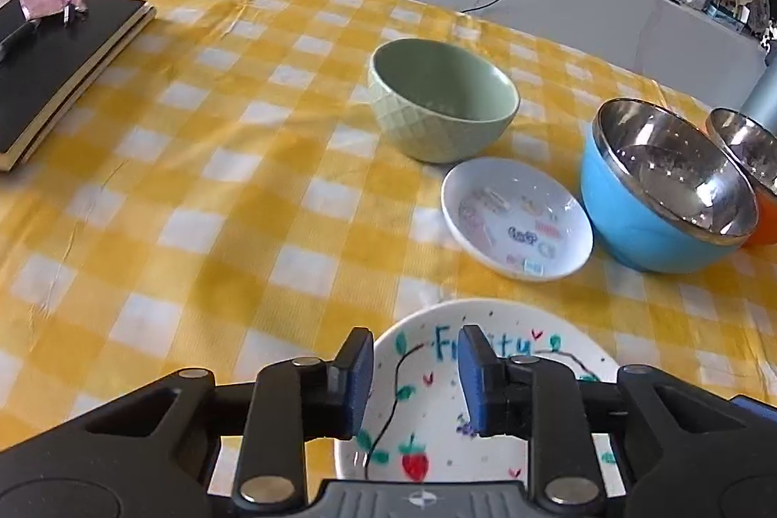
Q1. how far and which way, in camera directions (left/right, up/down, forward/back), is the black notebook at (11, 107) from the green bowl at (455, 120)?
A) 10.7 inches to the right / 0.5 inches up / 1.8 inches back
B) 10.7 inches to the left / 0.5 inches up / 1.8 inches back
A1. B

Q2. Is the small white plate at (509, 214) found to the left or right of the black notebook in this wrist-cam image?
A) left
B) right
A2. B

Q3. Does the green bowl at (455, 120) measure over 7 inches across?
A) Yes
B) No
A3. B

